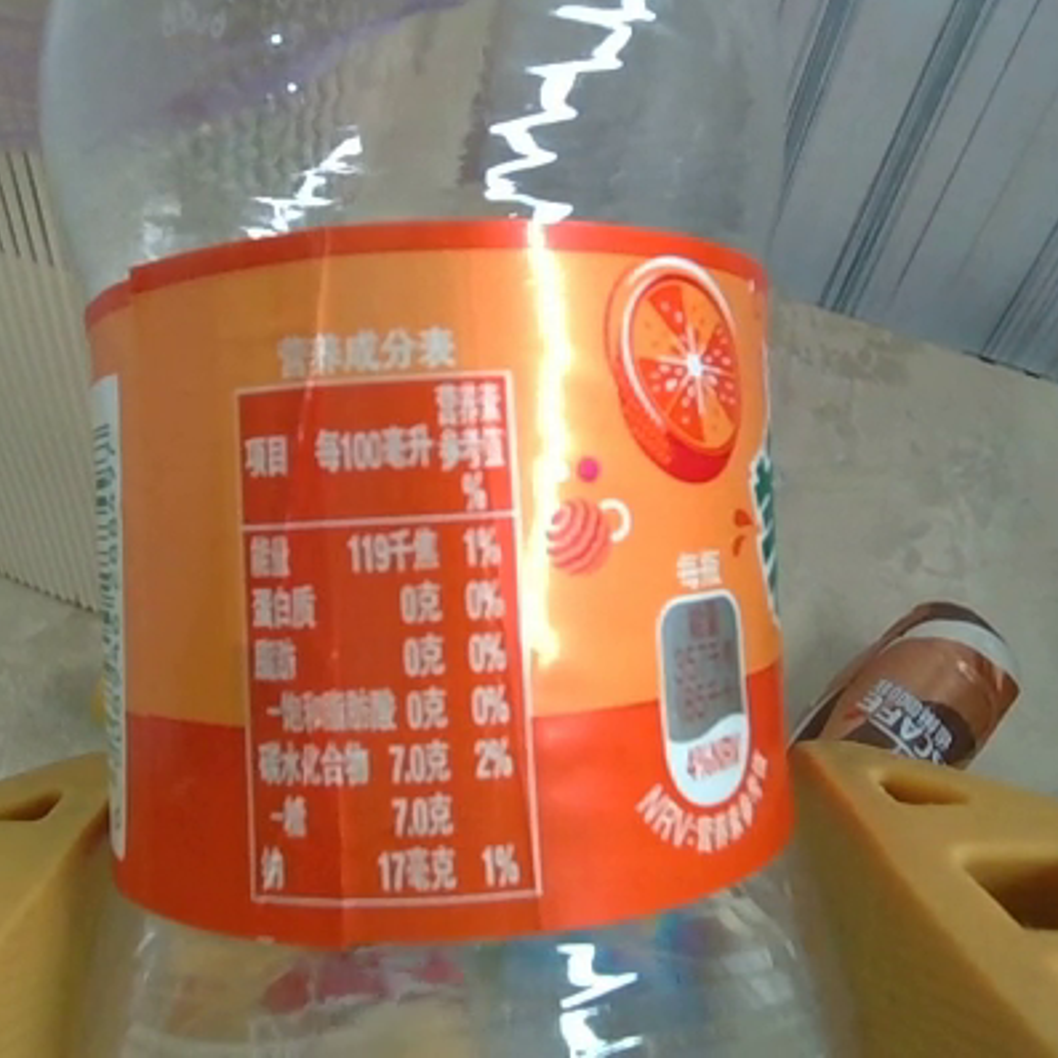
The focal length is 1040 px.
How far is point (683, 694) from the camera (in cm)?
6.4
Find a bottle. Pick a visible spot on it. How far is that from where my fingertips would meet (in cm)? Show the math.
Where the fingertips would meet: pixel (461, 790), depth ~ 9.4 cm
Bottle: pixel (395, 33), depth ~ 7.7 cm
Ahead = object depth - fingertip depth = 7.7 - 9.4 = -1.7 cm
Right of the fingertips ~ -0.5 cm
Down from the fingertips ~ -6.2 cm
Straight-line distance = sqrt(ahead**2 + right**2 + down**2) = sqrt((-1.7)**2 + (-0.5)**2 + (-6.2)**2) = 6.4 cm
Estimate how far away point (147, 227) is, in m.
0.07
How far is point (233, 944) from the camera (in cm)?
6.2
